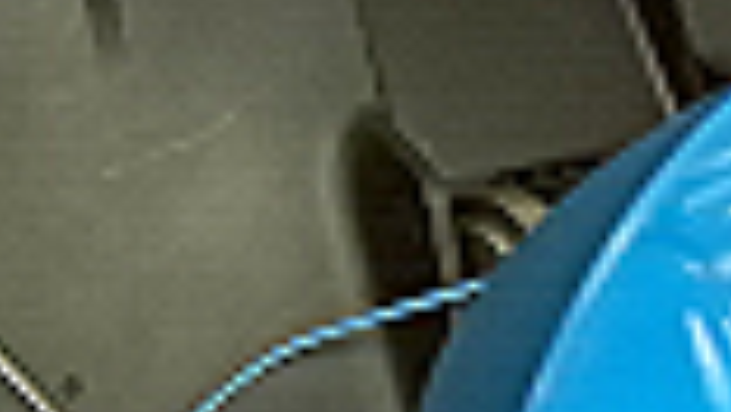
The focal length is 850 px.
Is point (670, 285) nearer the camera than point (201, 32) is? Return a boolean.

True

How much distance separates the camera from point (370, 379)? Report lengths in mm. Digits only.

414

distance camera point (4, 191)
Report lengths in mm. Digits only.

386

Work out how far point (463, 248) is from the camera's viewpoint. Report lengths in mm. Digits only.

417

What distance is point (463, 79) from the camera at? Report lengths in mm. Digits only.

494

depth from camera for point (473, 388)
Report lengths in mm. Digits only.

138

